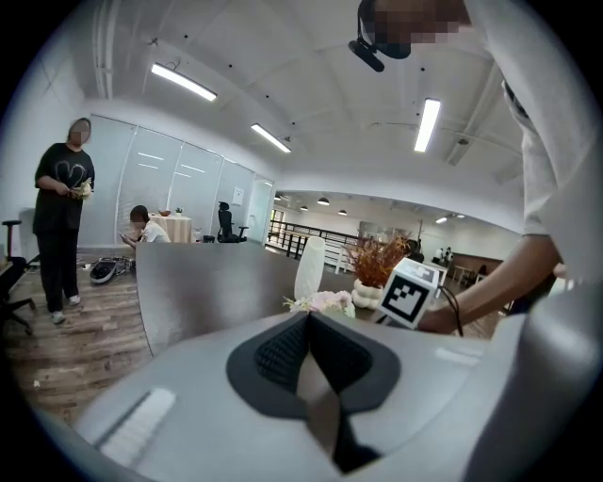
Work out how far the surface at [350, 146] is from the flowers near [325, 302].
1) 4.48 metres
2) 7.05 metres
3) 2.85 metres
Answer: 1) 4.48 metres
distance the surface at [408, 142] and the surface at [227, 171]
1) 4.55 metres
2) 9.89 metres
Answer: 1) 4.55 metres
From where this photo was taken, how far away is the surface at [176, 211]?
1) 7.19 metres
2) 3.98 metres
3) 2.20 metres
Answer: 3) 2.20 metres
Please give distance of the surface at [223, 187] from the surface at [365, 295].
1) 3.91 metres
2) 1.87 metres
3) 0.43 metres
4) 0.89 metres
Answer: 1) 3.91 metres
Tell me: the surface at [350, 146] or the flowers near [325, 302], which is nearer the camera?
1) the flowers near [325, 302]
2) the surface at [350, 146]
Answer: 1) the flowers near [325, 302]
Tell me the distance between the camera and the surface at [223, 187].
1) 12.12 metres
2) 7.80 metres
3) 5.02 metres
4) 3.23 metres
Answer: 4) 3.23 metres
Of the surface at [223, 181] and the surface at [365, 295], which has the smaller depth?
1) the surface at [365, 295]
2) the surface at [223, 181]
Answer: 1) the surface at [365, 295]
